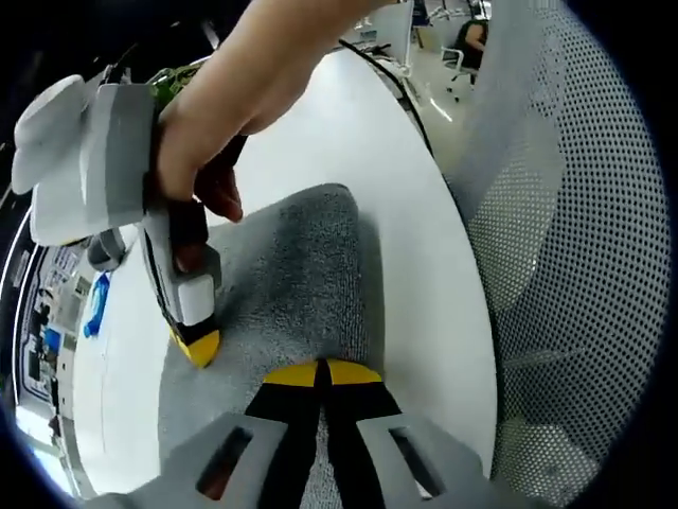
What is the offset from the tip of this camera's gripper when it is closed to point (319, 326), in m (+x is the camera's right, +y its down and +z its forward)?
(-0.004, -0.011, 0.001)

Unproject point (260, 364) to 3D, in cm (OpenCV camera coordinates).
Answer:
(-4.5, 6.7, 12.6)

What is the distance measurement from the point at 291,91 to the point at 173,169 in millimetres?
61

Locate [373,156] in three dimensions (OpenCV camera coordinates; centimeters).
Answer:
(4.5, -10.7, 21.6)

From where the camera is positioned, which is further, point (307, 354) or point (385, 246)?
point (385, 246)

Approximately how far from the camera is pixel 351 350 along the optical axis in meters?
0.115

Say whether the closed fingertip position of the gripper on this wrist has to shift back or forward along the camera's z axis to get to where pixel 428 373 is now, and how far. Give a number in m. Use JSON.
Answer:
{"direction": "back", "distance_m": 0.021}

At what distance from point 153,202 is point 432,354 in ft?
0.510

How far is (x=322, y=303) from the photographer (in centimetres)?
13.1

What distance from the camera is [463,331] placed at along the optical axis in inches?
4.26

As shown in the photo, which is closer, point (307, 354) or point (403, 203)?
point (307, 354)

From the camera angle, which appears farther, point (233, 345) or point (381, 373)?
point (233, 345)

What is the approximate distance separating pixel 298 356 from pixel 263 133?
1.351 ft

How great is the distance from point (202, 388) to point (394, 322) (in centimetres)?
15.1

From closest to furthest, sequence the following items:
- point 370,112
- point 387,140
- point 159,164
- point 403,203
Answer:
point 159,164 < point 403,203 < point 387,140 < point 370,112

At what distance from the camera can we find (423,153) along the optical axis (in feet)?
0.643

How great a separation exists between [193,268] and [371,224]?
0.419ft

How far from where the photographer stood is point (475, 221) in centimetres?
15.3

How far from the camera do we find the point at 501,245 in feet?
0.418

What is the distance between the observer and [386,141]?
8.81 inches

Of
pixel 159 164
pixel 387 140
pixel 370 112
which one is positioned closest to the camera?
pixel 159 164

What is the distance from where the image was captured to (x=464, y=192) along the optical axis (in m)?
0.163

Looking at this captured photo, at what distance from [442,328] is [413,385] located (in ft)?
0.121

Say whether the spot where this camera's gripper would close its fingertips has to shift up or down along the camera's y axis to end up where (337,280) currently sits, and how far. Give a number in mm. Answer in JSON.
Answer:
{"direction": "up", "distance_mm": 37}

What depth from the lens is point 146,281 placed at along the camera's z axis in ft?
0.882

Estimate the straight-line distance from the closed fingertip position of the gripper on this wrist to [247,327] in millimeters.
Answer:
57

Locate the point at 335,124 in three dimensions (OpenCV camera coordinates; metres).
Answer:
(0.007, -0.195, 0.288)
